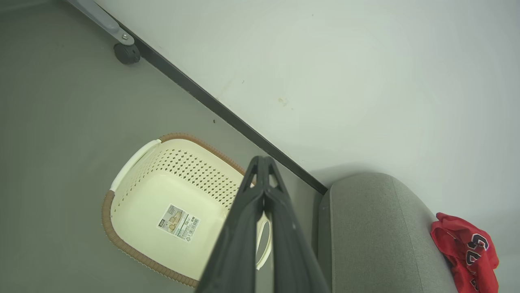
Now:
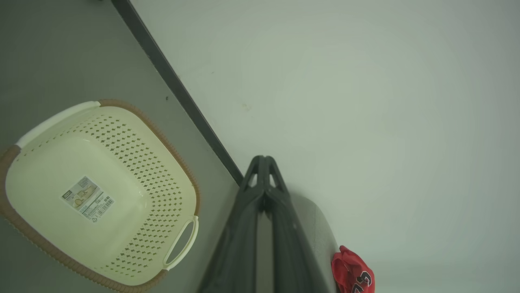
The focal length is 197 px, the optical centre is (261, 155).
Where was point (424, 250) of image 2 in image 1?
out of view
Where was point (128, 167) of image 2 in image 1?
[201, 188]
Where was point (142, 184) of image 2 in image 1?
[216, 199]
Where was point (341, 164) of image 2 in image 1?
[407, 122]
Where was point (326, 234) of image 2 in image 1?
[414, 204]
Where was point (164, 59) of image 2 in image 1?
[200, 88]
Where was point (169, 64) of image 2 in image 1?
[205, 90]
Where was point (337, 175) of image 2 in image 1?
[406, 136]
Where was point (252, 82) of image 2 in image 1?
[281, 75]
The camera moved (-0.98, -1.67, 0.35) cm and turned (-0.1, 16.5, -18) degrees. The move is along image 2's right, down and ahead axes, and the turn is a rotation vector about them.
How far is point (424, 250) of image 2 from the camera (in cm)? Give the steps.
Match in image 1: out of view, so can't triangulate
Depth by eye ≈ 89.4 cm
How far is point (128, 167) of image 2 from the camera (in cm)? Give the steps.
Match in image 1: (201, 188)
Lens distortion: small
With the camera's turn undone = (201, 188) rotated by (0.1, -16.5, 18) degrees = (123, 160)
Parallax in y = 160 - 167 = -7 px, too small to triangulate
Depth by eye ≈ 44.6 cm
